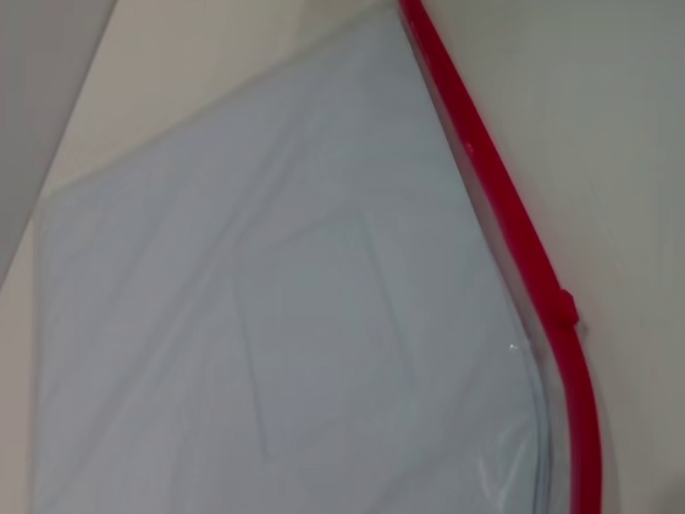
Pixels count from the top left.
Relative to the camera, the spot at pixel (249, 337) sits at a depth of 29 cm.
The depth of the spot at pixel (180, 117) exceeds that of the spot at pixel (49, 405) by 7 cm.
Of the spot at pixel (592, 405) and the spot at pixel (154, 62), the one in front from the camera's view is the spot at pixel (592, 405).
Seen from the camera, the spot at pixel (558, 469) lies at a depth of 21 cm.
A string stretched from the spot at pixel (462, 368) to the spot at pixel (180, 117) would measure 23 cm.
